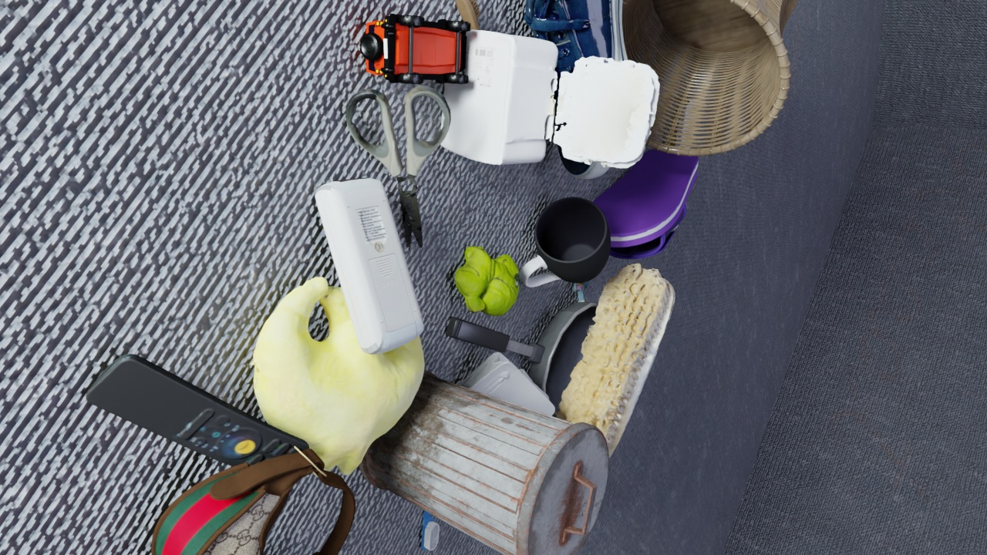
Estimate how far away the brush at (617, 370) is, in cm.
88.6
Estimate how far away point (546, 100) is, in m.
0.551
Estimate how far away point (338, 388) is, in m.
0.532
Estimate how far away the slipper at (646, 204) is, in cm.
97.8
